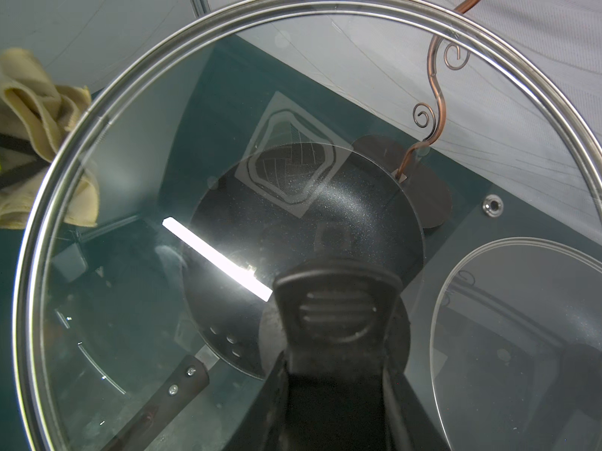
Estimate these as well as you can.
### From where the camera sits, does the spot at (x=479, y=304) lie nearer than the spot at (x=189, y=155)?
yes

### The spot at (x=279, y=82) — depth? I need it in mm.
629 millimetres

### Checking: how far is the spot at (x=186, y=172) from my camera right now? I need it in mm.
532 millimetres

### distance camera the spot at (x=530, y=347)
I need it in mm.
330 millimetres

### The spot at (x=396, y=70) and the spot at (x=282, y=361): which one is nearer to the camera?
the spot at (x=282, y=361)

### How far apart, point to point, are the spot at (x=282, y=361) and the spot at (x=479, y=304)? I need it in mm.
395 millimetres

